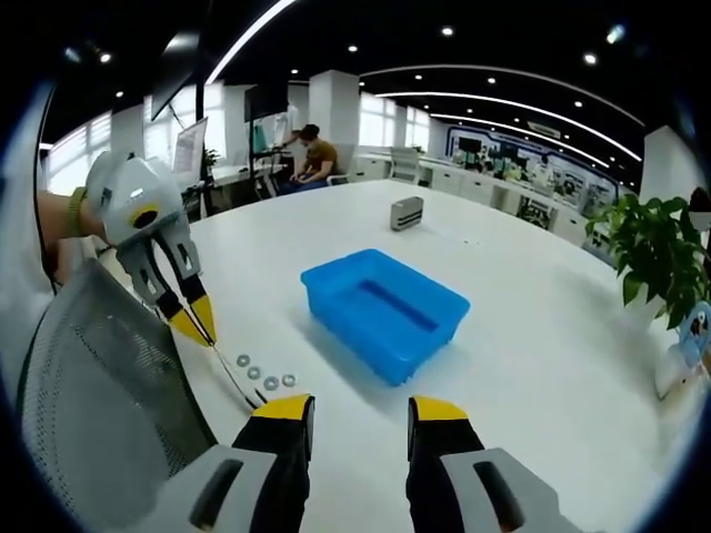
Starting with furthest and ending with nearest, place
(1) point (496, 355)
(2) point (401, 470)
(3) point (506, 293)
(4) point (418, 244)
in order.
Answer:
(4) point (418, 244) → (3) point (506, 293) → (1) point (496, 355) → (2) point (401, 470)

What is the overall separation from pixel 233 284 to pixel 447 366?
326 millimetres

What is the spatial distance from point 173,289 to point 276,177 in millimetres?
2136

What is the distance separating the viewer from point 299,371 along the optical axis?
0.220 m

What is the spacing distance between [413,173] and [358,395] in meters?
3.048

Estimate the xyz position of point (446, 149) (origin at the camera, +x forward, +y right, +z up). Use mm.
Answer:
(5840, 2621, 4070)

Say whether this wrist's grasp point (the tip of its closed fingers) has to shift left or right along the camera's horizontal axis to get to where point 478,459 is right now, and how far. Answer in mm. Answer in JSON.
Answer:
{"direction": "right", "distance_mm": 30}

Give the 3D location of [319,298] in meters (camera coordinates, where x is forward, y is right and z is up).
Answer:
(0.254, -0.043, -0.015)

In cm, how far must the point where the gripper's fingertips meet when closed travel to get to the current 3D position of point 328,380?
10.0

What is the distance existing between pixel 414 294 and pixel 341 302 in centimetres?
9.6

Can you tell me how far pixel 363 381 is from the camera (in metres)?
0.215

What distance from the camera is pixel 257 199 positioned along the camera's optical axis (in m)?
2.171

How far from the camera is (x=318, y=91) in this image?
3059 millimetres

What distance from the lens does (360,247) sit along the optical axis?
0.462 metres

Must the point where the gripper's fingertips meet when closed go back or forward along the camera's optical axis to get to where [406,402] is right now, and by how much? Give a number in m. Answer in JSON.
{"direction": "forward", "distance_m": 0.070}

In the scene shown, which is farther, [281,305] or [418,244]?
[418,244]

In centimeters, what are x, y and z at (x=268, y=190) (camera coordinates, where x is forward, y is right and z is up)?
(211.2, -91.2, 95.5)

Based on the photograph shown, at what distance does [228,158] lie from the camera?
3.372 m

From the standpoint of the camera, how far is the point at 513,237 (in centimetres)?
59.9

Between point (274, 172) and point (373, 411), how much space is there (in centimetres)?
236.1

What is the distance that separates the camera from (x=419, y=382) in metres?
0.215

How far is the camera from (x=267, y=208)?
69.2 cm

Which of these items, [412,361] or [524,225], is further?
[524,225]

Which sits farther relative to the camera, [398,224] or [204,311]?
[398,224]

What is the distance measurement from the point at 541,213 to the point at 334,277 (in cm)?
508.7

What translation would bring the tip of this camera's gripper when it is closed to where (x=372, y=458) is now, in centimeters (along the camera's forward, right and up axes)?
(2.5, 0.7, -7.7)

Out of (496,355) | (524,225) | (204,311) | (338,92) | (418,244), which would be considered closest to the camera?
(204,311)
